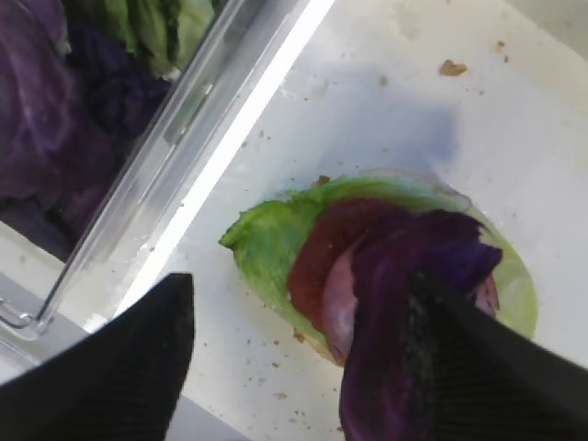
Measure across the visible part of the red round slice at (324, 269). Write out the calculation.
Actual size ≈ 5.4 cm
Endpoints: (299, 311), (369, 198)
Size in pixels = √((369 - 299)² + (311 - 198)²) = 133 px
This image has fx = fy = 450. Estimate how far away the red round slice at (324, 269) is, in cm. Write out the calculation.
Distance from the camera = focal length × actual size / size in pixels = 450 × 5.4 / 133 = 18.3 cm
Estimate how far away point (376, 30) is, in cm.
18.5
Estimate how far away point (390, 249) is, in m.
0.148
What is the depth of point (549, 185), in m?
0.191
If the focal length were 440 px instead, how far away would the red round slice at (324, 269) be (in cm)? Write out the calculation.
Distance from the camera = focal length × actual size / size in pixels = 440 × 5.4 / 133 = 17.9 cm
